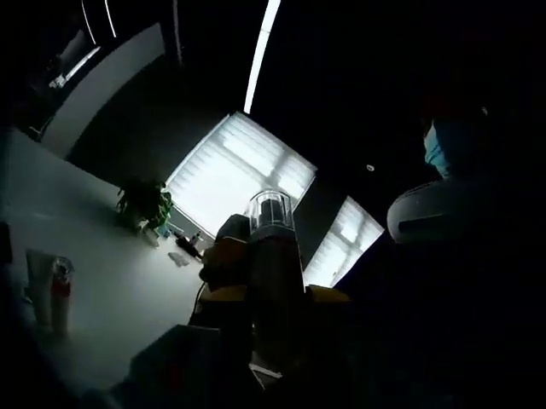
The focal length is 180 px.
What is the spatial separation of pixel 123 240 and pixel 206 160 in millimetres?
2064

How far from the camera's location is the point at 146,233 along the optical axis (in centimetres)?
86.8

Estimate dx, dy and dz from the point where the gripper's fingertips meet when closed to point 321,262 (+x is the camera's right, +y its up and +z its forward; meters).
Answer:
(0.713, -0.875, 2.563)

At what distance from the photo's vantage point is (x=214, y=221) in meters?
2.389

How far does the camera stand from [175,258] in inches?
38.28

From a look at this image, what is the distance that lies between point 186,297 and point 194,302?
40 millimetres

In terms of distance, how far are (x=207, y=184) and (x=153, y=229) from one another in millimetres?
1567

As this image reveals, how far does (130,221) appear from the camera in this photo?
2.546 ft

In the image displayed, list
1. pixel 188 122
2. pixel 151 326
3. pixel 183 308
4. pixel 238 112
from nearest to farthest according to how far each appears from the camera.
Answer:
pixel 151 326 → pixel 183 308 → pixel 188 122 → pixel 238 112

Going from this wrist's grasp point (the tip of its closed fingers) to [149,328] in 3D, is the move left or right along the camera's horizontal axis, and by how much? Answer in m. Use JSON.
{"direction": "left", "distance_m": 0.337}

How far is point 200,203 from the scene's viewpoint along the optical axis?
2.369 meters

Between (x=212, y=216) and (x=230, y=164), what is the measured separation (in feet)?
2.609

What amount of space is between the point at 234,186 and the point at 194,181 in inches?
23.05

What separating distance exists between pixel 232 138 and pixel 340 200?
6.704 feet

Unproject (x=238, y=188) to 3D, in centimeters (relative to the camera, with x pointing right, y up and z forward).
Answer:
(-54.3, 22.6, 253.9)

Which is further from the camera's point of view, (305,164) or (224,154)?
(305,164)

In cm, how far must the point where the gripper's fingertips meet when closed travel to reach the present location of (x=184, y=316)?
60.2

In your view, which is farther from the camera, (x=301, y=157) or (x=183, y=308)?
(x=301, y=157)

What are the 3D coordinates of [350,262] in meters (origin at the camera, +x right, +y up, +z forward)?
(1.286, -1.017, 2.834)

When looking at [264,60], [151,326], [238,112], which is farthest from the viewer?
[238,112]

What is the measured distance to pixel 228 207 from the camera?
8.092ft

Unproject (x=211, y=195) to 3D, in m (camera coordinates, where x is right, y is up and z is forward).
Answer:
(-0.918, 0.126, 2.422)

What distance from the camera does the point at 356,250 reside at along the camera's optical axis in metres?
2.901

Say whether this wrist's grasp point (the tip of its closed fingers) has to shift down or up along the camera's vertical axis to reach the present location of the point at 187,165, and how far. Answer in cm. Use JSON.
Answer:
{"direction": "up", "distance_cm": 62.1}

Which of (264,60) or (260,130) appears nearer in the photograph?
(264,60)

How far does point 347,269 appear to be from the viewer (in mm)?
2804

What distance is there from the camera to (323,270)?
2.681 meters
